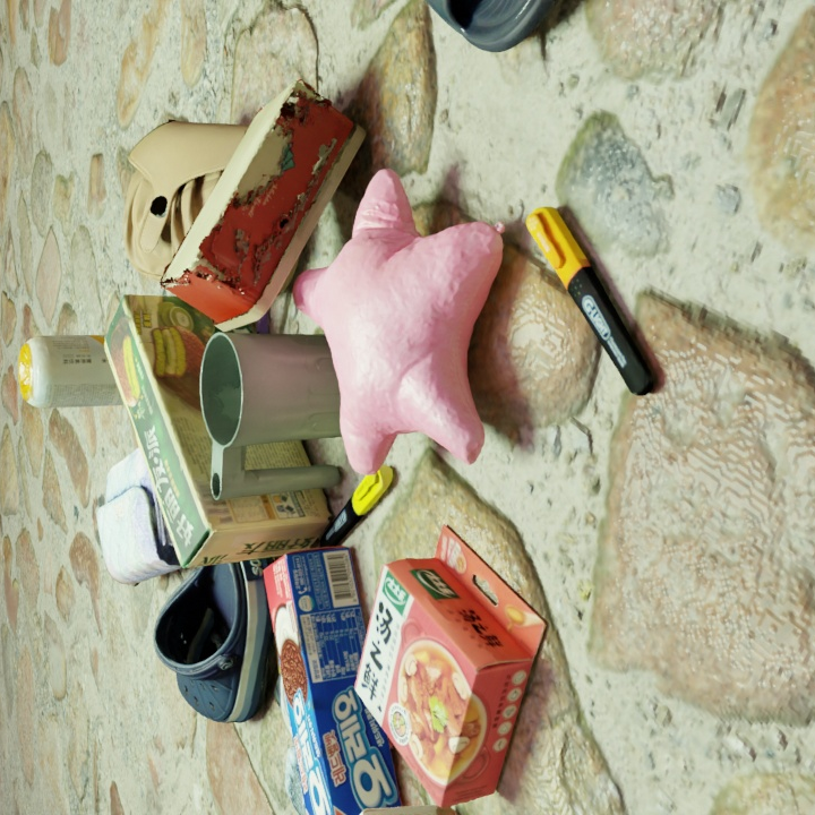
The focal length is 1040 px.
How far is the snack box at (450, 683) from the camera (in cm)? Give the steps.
Opposite edges: (448, 526), (441, 807)
True span ~ 17.4 cm
Span in the image = sqrt((448 - 441)**2 + (807 - 526)**2) = 281 px
Distance = focal length * true span / span in the image = 1040 * 17.4 / 281 = 64.4 cm
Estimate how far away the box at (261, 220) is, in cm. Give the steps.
Opposite edges: (329, 100), (204, 315)
True span ~ 17.8 cm
Span in the image = sqrt((329 - 204)**2 + (315 - 100)**2) = 249 px
Distance = focal length * true span / span in the image = 1040 * 17.8 / 249 = 74.3 cm
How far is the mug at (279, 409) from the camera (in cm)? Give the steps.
Opposite edges: (269, 334), (269, 494)
True span ~ 11.9 cm
Span in the image = 494 - 334 = 160 px
Distance = focal length * true span / span in the image = 1040 * 11.9 / 160 = 77.3 cm
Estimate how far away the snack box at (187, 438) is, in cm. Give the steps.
Opposite edges: (171, 296), (261, 559)
True span ~ 23.0 cm
Span in the image = sqrt((261 - 171)**2 + (559 - 296)**2) = 278 px
Distance = focal length * true span / span in the image = 1040 * 23.0 / 278 = 86.0 cm
